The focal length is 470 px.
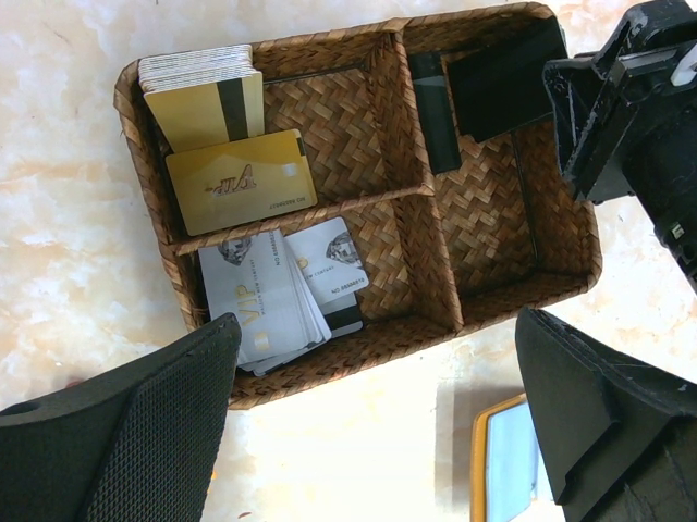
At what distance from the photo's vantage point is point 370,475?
0.368 meters

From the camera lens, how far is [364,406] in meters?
0.361

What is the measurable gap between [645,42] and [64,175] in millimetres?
322

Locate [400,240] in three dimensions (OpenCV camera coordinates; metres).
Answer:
(0.040, -0.015, 0.354)

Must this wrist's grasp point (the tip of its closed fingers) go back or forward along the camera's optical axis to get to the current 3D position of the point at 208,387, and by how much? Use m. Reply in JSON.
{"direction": "back", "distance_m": 0.028}

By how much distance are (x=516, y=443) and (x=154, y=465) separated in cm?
34.4

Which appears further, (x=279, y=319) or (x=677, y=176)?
(x=279, y=319)

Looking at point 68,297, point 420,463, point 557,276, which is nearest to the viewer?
point 68,297

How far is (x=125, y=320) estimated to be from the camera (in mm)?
322

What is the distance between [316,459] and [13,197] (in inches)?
10.54

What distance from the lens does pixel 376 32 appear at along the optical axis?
0.261 meters

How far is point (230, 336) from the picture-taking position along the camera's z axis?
137 mm

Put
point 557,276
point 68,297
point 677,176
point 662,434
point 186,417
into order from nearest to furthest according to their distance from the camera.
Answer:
point 662,434 < point 186,417 < point 677,176 < point 68,297 < point 557,276

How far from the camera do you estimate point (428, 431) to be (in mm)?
375

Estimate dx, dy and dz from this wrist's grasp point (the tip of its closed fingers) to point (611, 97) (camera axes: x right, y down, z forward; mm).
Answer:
(96, -86, 34)

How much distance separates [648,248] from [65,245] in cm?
46.2

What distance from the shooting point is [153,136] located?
0.952 ft

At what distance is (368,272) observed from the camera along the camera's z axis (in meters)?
0.352

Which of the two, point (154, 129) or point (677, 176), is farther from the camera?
point (154, 129)

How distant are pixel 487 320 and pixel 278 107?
201 mm

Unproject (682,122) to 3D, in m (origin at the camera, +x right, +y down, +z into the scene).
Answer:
(0.133, -0.055, 0.176)

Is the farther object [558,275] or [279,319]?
[558,275]

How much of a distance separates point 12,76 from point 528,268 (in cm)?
37.8

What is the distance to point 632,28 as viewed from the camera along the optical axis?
16.9 centimetres

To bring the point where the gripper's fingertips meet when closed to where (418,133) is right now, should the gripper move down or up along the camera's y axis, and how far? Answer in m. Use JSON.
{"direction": "up", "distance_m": 0.093}

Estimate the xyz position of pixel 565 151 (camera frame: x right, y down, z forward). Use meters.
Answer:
(0.122, -0.062, 0.255)

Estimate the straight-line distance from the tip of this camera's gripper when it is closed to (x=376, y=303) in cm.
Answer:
20.7
